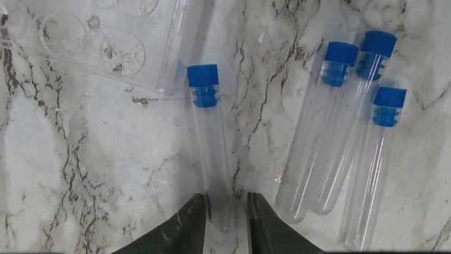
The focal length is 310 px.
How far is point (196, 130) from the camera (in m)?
0.143
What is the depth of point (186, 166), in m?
0.147
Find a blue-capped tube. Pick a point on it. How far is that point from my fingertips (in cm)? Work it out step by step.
Where the fingertips would meet: pixel (227, 200), depth ≈ 14.9 cm
Blue-capped tube: pixel (362, 200), depth ≈ 15.9 cm
Ahead = object depth − fingertip depth = 15.9 − 14.9 = 1.0 cm
Right of the fingertips ≈ 6.8 cm
Down from the fingertips ≈ 0.2 cm
Distance = √(ahead² + right² + down²) = √(1.0² + 6.8² + 0.2²) = 6.9 cm
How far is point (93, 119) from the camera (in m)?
0.138
